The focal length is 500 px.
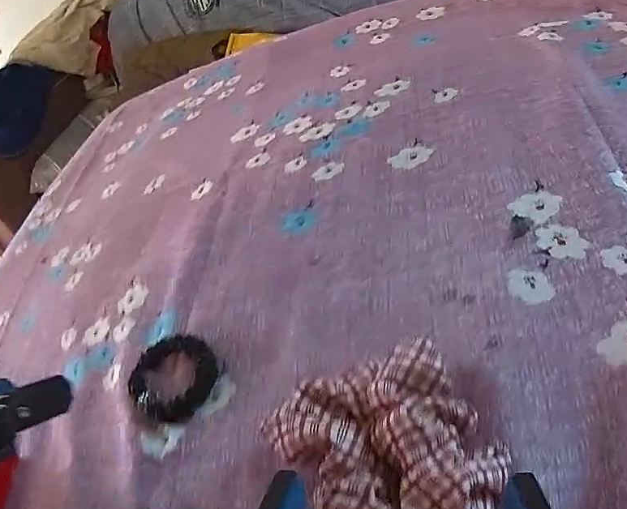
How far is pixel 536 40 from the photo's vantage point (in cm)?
34.4

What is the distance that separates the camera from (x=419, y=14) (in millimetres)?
454

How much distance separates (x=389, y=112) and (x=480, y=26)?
149 millimetres

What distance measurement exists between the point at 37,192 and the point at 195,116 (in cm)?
149.7

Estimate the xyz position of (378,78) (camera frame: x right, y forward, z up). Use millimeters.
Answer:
(48, 391, 146)

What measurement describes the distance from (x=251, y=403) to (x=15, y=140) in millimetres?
1815

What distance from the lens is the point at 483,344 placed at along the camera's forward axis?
0.622 ft

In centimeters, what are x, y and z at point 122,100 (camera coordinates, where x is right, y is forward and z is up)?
(-73.1, 173.9, 60.1)

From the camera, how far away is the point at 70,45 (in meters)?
1.74

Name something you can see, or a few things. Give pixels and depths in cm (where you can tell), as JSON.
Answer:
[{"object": "black hair tie", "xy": [174, 380]}, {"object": "scrunchie", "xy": [392, 464], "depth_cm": 15.1}]

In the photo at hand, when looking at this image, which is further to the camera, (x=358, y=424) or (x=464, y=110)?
(x=464, y=110)

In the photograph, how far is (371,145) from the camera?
32.2 centimetres

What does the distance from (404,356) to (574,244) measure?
0.10m

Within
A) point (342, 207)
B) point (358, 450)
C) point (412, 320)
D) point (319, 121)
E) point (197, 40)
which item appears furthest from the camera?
point (197, 40)

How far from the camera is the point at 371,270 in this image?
245 millimetres

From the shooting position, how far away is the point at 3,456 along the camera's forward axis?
0.15 metres

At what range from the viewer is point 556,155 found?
0.809 feet
